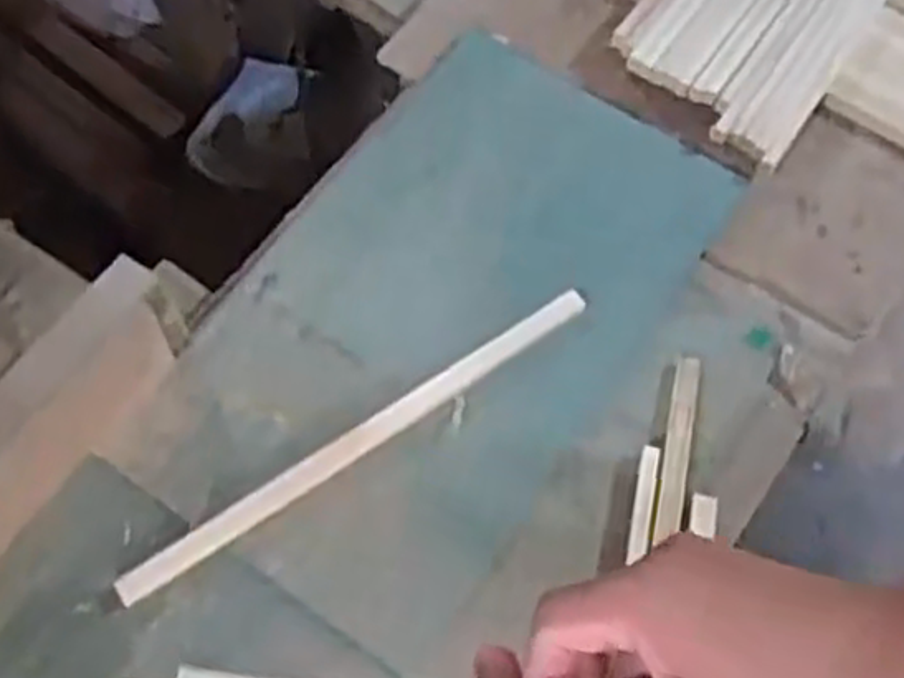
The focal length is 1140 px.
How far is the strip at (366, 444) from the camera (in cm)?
62.1
